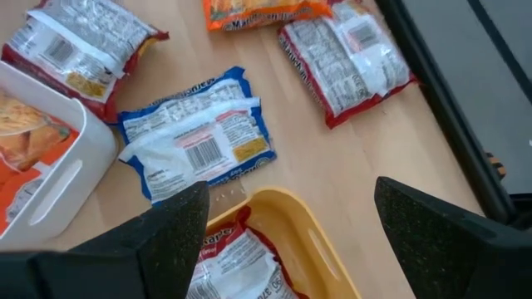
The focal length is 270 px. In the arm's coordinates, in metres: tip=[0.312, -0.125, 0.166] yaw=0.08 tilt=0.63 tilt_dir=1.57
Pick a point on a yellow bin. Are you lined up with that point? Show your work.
Yellow bin: at (281, 218)
Spot straight below the gripper: (266, 211)
Error right in the image ≈ 0.015 m
Error up in the image ≈ -0.006 m
Image right, in the arm's axes = (cos(yaw), sin(yaw)) = (cos(0.08), sin(0.08)) = (0.997, 0.080)
Image up, in the arm's axes = (-sin(yaw), cos(yaw)) = (-0.080, 0.997)
Move = error right × image right + error up × image up = 0.015 × (0.997, 0.080) + (-0.006) × (-0.080, 0.997) = (0.015, -0.005) m
New position = tip + move = (0.312, -0.125) + (0.015, -0.005) = (0.327, -0.130) m
Length of the move = √(0.015² + (-0.005)²) = 0.016 m
Lined up (within 0.02 m)? 0.016 < 0.02, so yes
